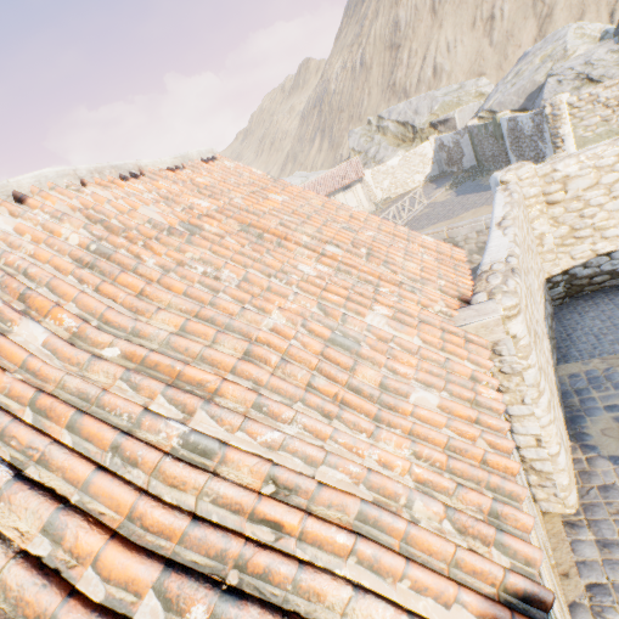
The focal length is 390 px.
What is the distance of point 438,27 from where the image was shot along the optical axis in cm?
5806

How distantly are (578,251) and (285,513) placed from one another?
9.62m

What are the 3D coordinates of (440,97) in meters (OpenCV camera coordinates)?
(11.35, -18.46, 36.12)

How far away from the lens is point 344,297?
3.57 meters

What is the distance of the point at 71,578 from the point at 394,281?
363 cm

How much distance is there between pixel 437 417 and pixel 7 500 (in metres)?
2.23

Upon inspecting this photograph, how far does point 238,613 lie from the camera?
1.25 metres

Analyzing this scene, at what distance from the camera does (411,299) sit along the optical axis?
401 centimetres

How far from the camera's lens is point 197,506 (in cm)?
155

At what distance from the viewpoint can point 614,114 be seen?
53.0 ft

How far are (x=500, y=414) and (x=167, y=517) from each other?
2338 mm

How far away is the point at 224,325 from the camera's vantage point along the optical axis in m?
2.61

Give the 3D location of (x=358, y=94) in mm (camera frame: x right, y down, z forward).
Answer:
(8061, -36835, 69771)

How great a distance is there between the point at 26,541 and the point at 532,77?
32.3 m

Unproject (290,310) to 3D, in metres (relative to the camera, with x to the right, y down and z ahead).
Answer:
(-0.16, 0.02, 3.11)

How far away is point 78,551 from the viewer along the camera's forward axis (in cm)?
126

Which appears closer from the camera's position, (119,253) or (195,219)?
(119,253)

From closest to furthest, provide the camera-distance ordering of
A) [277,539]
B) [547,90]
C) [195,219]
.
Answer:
[277,539] < [195,219] < [547,90]

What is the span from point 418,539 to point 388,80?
72.5 meters

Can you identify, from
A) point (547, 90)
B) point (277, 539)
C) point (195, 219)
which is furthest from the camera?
point (547, 90)

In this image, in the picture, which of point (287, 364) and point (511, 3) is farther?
point (511, 3)

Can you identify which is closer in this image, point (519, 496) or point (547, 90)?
point (519, 496)

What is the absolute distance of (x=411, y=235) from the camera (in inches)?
234
